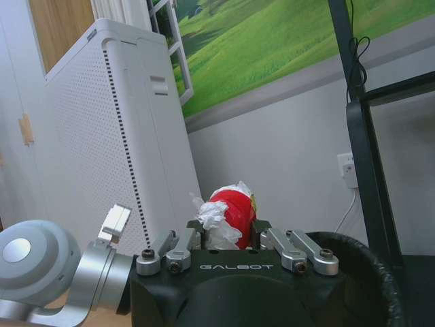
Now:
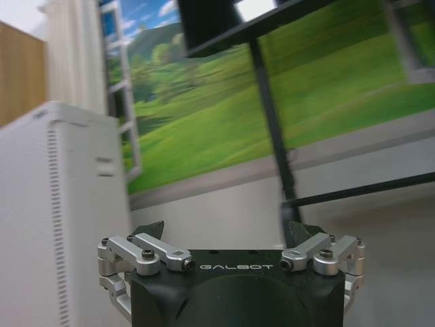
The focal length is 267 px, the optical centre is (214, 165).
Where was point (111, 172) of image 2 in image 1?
[166, 91]
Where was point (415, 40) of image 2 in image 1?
out of view
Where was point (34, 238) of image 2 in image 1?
[107, 155]
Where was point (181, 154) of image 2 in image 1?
[234, 69]
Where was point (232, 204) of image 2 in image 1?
[292, 115]
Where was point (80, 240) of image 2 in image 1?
[147, 155]
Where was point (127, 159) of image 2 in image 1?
[179, 82]
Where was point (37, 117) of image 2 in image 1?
[89, 38]
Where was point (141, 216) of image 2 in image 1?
[197, 139]
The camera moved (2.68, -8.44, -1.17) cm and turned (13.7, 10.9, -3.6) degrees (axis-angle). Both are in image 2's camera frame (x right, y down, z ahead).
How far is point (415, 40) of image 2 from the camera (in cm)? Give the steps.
In image 1: out of view, so can't triangulate
Estimated depth ≈ 83.4 cm
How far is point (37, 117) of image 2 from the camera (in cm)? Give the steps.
In image 1: (89, 38)
Lens distortion: small
With the camera's turn undone = (89, 38) rotated by (-13.7, -10.9, 3.6) degrees = (42, 91)
Shift in y = 91 - 117 = -26 px
Pixels from centre = 91 - 165 = -74 px
Depth = (focal length × move down - pixels from centre × move ahead) / shift = (267 × (-8.44) - (-74) × (-1.17)) / (-26) = (-2253.48 - 86.58) / (-26) = -2340.06 / (-26) = 90.0 cm
